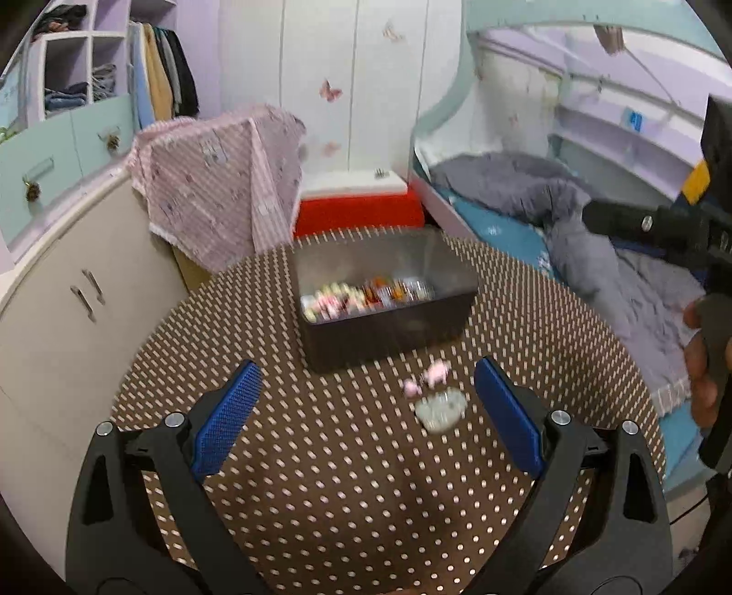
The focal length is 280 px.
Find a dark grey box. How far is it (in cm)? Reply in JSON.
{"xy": [412, 252], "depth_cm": 28.9}
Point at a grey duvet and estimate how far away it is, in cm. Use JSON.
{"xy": [492, 176], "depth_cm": 123.6}
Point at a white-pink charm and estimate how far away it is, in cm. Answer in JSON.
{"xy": [435, 375], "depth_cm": 21.7}
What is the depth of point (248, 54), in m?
1.02
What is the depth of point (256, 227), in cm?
86.0
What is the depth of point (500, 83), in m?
1.33
